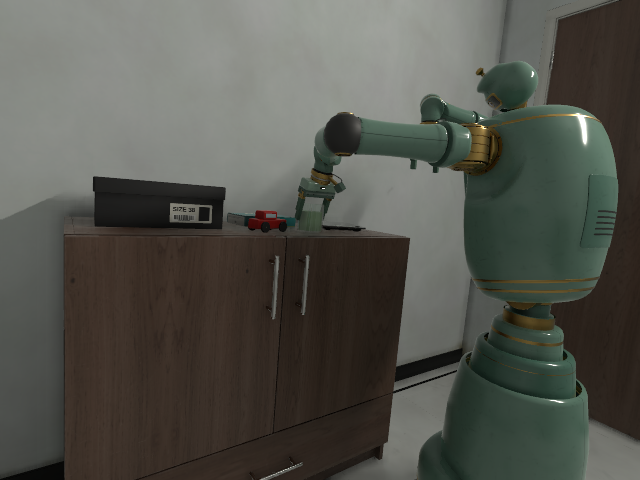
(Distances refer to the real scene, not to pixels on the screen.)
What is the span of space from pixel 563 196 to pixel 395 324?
68.9 cm

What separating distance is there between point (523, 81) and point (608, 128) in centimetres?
116.0

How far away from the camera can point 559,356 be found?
3.086ft

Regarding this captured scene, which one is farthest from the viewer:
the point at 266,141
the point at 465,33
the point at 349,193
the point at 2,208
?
the point at 465,33

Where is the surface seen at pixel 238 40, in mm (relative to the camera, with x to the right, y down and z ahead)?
(-285, -698, 1277)

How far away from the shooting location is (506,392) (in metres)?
0.907

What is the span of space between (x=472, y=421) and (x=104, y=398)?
2.933 feet

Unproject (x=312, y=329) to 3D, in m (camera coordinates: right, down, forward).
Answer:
(-0.022, 0.268, 1.094)

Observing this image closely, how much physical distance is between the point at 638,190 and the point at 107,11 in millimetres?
2173

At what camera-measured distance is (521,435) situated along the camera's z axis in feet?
2.890

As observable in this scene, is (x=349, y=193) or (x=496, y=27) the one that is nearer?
(x=349, y=193)

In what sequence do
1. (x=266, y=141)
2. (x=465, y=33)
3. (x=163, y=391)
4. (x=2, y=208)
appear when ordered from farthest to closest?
(x=465, y=33)
(x=266, y=141)
(x=2, y=208)
(x=163, y=391)

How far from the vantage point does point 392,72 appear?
66.85 inches

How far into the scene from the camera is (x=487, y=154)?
2.853 ft

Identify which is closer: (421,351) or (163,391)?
(163,391)

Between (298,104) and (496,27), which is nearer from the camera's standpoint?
(298,104)

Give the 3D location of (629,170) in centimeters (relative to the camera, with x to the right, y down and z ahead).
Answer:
(141.3, -31.7, 166.7)

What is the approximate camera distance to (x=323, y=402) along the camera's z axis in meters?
1.160

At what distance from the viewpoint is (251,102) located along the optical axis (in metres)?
1.335

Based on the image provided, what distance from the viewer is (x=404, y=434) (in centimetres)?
155.9

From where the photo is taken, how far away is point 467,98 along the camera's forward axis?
6.676 ft

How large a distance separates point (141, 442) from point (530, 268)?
0.999m

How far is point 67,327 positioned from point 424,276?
5.584 ft
